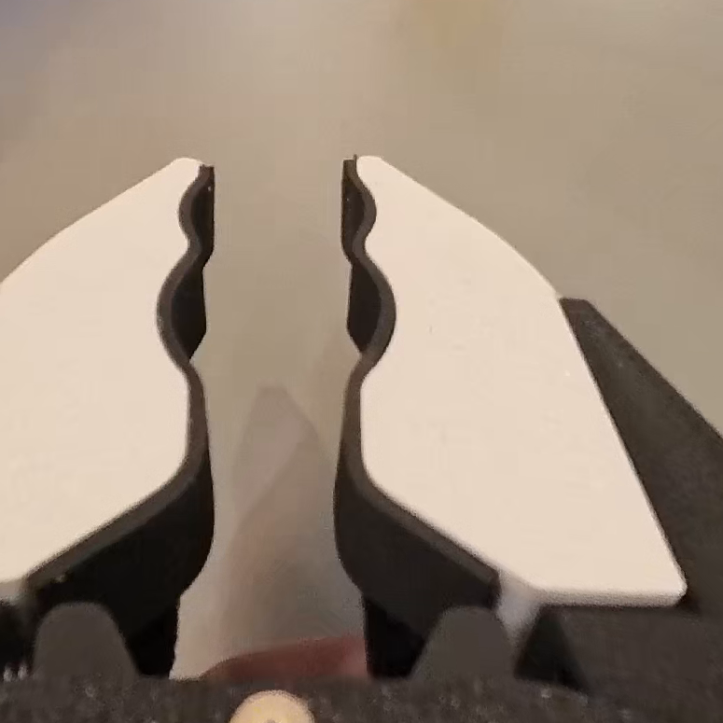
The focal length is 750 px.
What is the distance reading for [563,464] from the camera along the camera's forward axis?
0.08m

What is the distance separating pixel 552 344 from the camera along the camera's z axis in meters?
0.09

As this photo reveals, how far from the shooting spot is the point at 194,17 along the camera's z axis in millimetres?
270

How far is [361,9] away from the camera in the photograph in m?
0.27

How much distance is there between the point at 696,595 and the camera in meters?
0.07

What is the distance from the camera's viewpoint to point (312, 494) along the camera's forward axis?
171 millimetres

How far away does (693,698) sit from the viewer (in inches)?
2.52

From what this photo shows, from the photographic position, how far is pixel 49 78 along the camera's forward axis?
25.5 centimetres
